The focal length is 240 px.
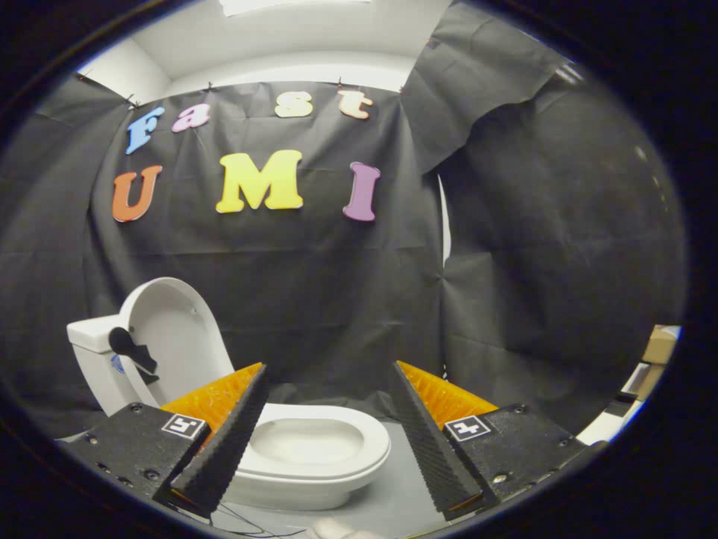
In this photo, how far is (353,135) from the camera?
1.08 meters

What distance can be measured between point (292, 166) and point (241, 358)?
1.08 metres

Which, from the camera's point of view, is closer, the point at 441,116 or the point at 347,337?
the point at 441,116

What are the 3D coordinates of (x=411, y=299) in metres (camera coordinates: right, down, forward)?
(0.245, 0.155, 1.089)

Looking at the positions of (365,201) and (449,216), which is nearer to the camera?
(449,216)

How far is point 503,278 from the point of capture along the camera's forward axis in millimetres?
665

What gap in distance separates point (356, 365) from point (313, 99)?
5.604 ft

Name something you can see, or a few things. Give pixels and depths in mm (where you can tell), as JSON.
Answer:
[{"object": "cistern", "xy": [93, 337]}, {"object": "dark lever-like fitting", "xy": [129, 348]}, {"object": "toilet lid", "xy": [175, 337]}, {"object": "black cloth wall", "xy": [523, 262], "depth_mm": 578}, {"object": "toilet bowl", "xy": [317, 460]}]

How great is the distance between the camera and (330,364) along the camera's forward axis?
108.3cm

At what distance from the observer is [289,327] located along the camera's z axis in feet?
3.40

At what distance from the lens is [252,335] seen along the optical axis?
993 mm

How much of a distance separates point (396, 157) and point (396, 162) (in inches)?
1.50

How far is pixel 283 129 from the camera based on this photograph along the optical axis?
100.7cm

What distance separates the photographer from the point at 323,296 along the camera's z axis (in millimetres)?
1069

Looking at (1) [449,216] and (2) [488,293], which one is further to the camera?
(1) [449,216]

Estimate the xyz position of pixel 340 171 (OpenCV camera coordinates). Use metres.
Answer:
(-0.078, -0.540, 1.064)

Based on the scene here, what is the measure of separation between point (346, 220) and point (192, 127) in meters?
1.13

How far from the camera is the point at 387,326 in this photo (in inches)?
43.90
